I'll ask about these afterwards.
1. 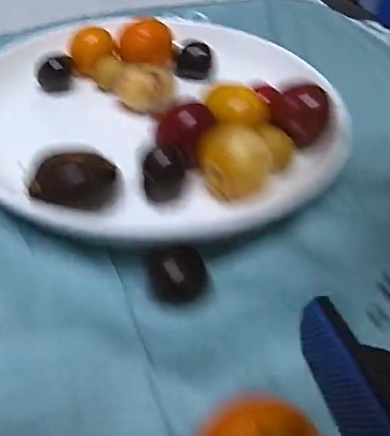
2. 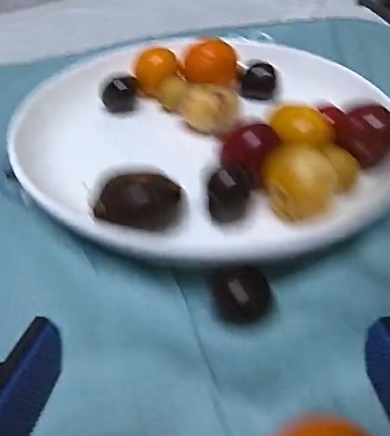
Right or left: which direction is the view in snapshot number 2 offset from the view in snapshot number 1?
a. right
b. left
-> b
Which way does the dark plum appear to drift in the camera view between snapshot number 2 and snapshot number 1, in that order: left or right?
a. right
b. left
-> b
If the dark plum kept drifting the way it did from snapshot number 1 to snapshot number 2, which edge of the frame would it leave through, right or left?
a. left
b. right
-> b
